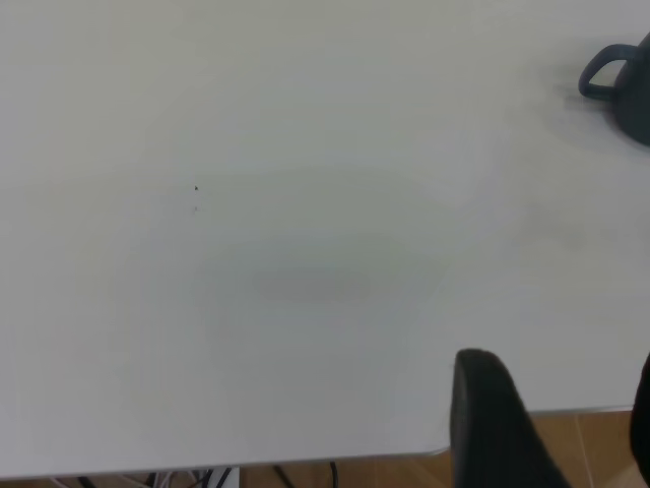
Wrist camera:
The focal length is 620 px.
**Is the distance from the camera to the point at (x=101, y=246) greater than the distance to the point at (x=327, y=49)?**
No.

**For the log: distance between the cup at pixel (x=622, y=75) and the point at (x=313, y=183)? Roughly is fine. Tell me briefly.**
approx 0.28 m

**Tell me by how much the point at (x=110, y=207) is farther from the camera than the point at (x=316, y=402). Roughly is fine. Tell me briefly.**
0.08 m more distance.

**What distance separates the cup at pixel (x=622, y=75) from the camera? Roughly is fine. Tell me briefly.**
0.54 m from the camera.

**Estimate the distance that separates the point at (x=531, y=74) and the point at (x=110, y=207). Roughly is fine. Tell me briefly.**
Approximately 0.41 m.

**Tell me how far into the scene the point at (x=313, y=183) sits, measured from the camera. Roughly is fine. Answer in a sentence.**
It's 0.55 m away.

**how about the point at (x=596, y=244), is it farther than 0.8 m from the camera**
No.

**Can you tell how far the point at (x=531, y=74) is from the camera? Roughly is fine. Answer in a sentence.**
I'd say 0.60 m.

